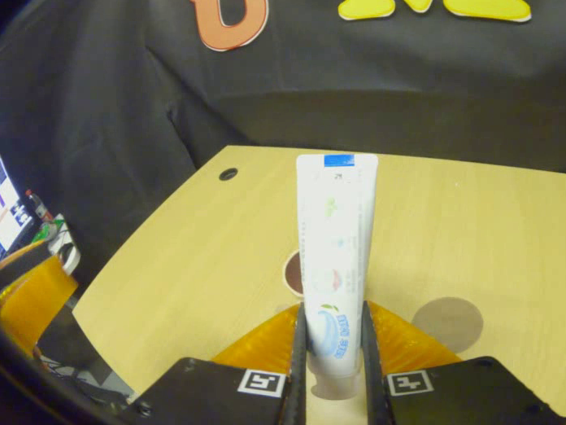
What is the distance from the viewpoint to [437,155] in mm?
476

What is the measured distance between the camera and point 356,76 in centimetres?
44.7

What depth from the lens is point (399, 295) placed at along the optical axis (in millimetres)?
304

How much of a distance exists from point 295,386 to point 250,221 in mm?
461

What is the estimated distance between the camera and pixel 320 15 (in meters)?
0.392

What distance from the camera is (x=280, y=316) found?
5.10 inches

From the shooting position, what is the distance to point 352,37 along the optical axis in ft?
1.290

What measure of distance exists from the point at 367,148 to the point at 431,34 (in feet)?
1.081

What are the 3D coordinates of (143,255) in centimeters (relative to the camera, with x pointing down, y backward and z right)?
(12.0, -55.9, -34.1)

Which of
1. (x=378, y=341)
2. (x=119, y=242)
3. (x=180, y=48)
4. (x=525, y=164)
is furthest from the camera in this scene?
(x=119, y=242)

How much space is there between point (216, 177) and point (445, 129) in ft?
1.916

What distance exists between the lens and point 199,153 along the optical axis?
1.013 metres

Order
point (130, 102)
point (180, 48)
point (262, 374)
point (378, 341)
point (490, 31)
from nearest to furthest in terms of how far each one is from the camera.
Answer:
point (262, 374), point (378, 341), point (490, 31), point (180, 48), point (130, 102)

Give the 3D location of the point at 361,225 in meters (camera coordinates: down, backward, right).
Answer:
(0.006, -0.101, 0.031)

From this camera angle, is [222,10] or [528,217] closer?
[528,217]

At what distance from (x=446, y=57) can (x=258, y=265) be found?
0.527m

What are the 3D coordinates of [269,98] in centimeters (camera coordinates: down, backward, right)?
(-32.9, -61.7, -4.7)

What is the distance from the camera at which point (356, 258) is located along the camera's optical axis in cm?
10.4

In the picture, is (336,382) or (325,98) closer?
(336,382)

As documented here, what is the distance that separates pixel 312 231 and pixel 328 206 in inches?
0.54

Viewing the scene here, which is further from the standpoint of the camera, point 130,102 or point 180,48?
point 130,102

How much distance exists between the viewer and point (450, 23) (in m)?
0.257

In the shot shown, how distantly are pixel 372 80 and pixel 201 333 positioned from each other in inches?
23.66
